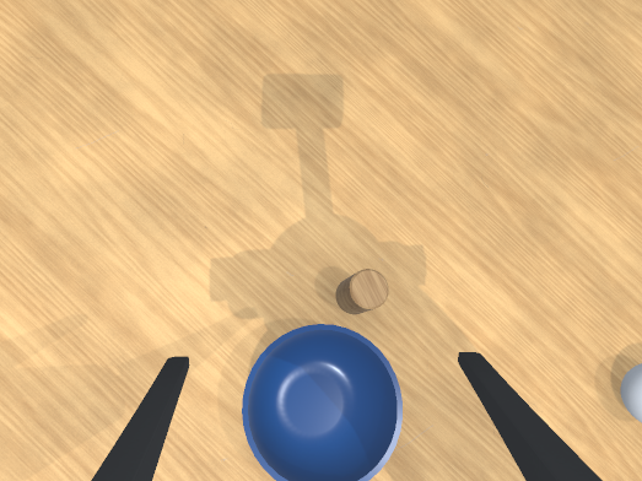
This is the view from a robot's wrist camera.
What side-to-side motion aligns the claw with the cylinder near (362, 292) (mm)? 29 millimetres right.
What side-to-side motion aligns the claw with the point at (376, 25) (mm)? 50 millimetres right.
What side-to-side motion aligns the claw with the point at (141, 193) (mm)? 97 millimetres left.
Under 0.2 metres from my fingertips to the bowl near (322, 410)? Yep.
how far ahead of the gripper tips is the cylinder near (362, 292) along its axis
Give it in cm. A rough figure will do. 10 centimetres.
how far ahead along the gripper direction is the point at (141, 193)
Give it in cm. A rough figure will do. 14 centimetres.
